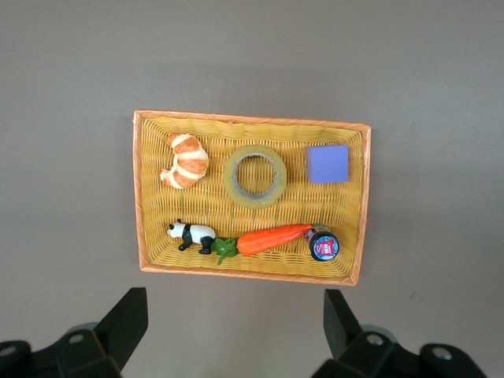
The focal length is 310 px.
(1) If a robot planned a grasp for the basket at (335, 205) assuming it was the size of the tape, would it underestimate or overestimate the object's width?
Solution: underestimate
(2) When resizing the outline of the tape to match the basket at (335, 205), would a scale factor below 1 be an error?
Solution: yes
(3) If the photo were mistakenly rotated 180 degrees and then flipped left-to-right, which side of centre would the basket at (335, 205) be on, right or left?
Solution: right
